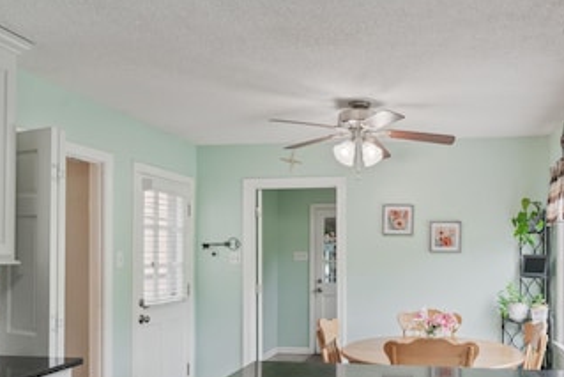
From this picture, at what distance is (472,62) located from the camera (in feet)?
8.95

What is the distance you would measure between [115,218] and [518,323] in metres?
3.37

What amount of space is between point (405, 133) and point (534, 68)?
33.8 inches

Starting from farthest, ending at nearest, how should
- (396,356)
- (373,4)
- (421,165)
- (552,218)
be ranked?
1. (421,165)
2. (552,218)
3. (396,356)
4. (373,4)

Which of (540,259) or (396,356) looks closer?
(396,356)

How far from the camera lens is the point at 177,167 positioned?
490 centimetres

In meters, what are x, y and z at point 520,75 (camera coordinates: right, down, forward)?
(1.38, -0.66, 2.85)

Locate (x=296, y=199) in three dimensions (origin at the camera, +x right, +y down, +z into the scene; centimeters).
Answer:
(24, 16, 726)

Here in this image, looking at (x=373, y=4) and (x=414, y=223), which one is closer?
(x=373, y=4)

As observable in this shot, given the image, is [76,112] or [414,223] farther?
[414,223]

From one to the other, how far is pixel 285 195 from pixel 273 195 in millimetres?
173

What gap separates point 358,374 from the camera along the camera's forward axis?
199 cm

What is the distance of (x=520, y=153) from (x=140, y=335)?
352 cm

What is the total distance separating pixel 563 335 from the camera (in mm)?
3840

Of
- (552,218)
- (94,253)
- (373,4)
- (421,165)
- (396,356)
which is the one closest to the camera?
(373,4)

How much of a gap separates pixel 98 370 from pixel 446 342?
2464 mm

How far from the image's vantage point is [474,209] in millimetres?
4392

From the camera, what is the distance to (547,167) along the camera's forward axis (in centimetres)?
421

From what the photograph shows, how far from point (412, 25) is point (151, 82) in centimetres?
171

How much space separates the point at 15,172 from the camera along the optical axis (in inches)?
109

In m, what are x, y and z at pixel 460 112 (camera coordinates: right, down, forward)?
(1.33, -0.56, 3.69)

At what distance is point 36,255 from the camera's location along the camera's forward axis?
2714mm

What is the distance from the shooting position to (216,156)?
5199mm
